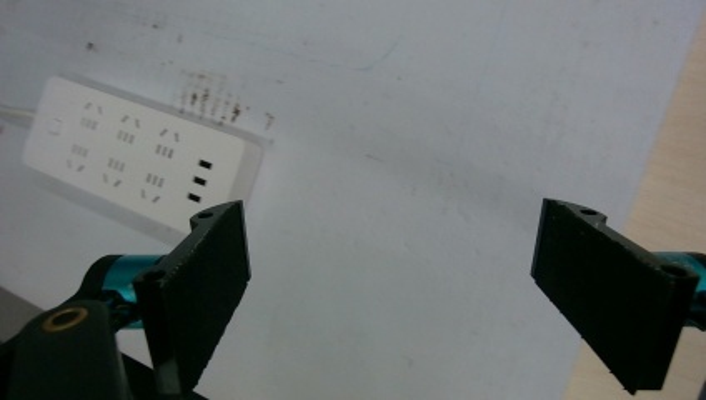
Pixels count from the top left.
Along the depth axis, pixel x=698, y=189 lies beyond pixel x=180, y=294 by 17.0 cm.
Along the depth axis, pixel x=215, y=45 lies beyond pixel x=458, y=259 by 5.8 cm.
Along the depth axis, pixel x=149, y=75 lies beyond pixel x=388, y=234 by 5.9 cm.
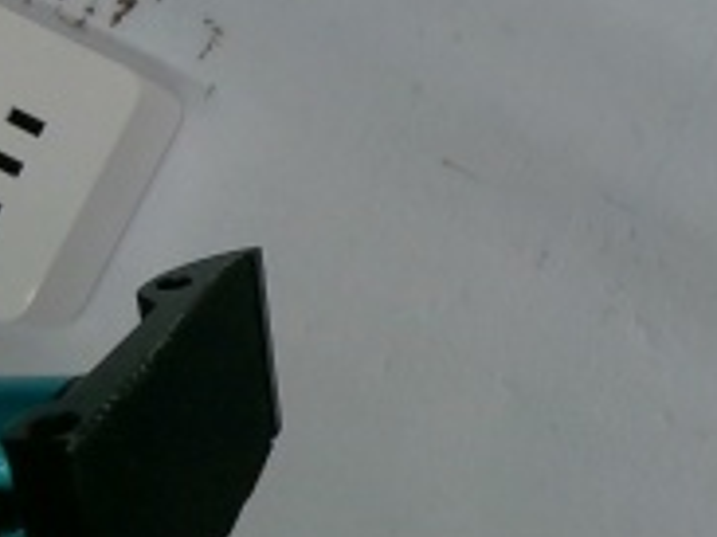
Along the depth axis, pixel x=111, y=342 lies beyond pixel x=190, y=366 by 21.7 cm.
